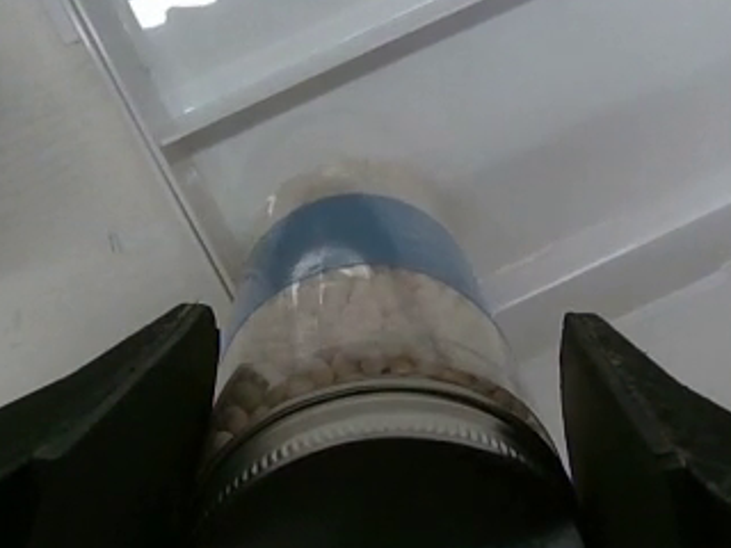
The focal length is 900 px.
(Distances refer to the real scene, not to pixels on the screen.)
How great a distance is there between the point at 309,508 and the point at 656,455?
4.7 cm

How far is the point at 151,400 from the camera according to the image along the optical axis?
0.121 m

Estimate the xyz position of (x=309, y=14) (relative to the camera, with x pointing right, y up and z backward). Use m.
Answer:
(-0.016, 0.077, -0.263)

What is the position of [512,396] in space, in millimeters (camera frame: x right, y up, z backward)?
(22, -18, -131)

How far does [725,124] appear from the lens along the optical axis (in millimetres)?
288

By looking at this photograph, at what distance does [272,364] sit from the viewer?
142mm

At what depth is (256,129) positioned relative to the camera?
273mm

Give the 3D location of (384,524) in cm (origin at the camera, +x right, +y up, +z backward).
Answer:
(0.3, -3.2, -11.7)

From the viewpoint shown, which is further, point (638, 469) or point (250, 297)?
point (250, 297)

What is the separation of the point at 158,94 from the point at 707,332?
0.203m

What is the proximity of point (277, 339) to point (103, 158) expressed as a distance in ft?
0.497

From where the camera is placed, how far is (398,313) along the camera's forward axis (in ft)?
0.495

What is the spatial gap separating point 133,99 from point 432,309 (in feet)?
0.460

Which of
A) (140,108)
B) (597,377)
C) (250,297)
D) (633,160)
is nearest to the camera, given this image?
(597,377)

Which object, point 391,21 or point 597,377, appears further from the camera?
point 391,21

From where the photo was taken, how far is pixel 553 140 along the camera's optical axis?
0.284 m

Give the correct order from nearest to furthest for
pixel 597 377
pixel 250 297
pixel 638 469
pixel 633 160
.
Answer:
pixel 638 469 < pixel 597 377 < pixel 250 297 < pixel 633 160

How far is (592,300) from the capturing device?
0.303 meters

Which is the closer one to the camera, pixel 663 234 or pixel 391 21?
pixel 391 21

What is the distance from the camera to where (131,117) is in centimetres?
26.0

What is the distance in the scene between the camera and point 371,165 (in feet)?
0.906

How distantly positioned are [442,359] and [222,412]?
0.034 m

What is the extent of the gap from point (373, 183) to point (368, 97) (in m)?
0.029
